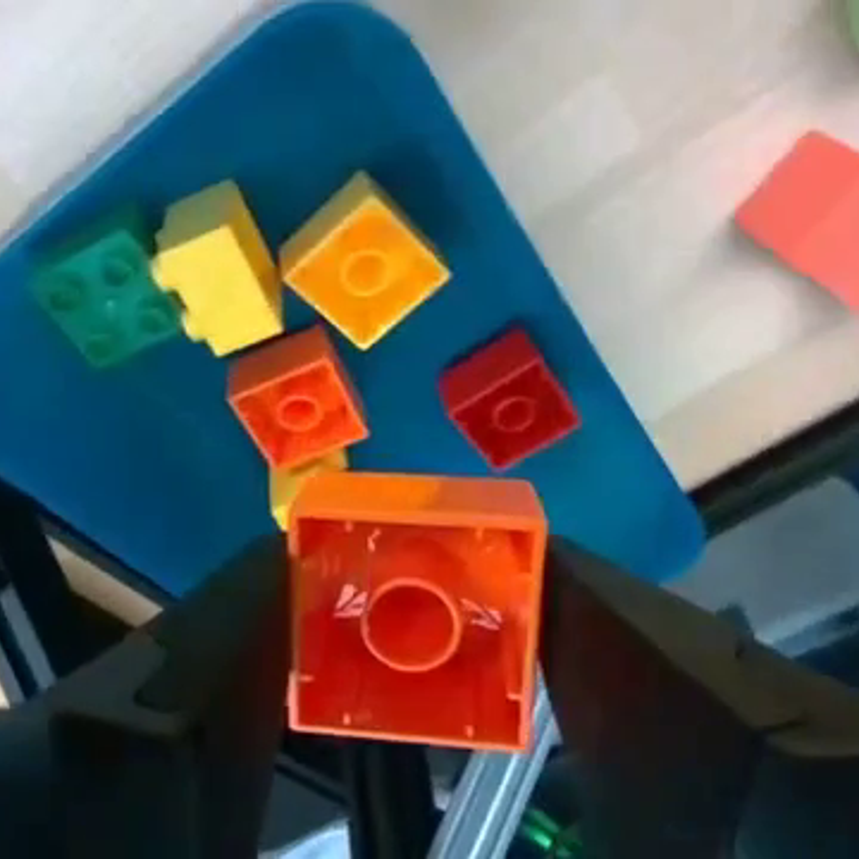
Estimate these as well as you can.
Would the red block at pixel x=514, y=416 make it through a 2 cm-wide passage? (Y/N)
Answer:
N
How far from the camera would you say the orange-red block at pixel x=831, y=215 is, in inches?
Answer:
Looks like 7.8 in.
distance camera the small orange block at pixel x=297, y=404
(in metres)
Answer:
About 0.226 m.
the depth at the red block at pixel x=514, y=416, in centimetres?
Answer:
23.7 cm from the camera.
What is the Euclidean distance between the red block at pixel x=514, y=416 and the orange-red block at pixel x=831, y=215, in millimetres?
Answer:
Roughly 97 mm.
